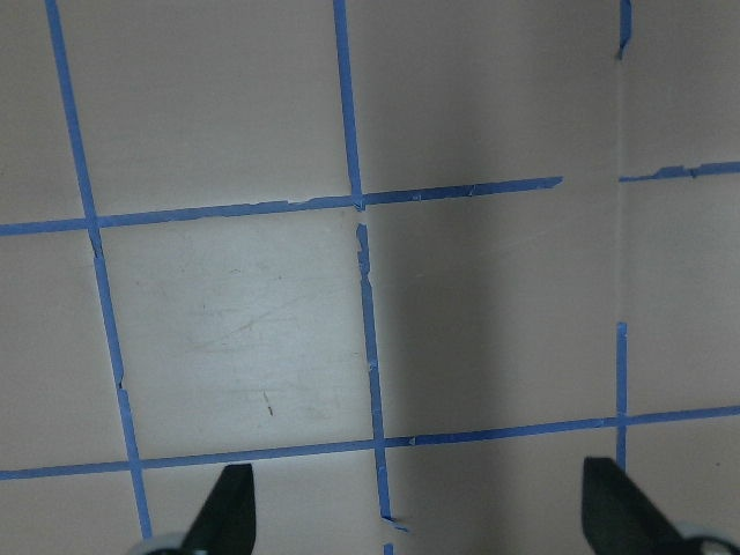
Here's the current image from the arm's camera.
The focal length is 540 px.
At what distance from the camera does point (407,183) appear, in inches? 19.1 in
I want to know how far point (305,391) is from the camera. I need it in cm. 52.8 cm
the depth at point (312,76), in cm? 46.1 cm
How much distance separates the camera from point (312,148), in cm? 47.5 cm
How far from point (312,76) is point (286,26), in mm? 45 mm
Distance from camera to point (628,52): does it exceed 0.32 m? yep
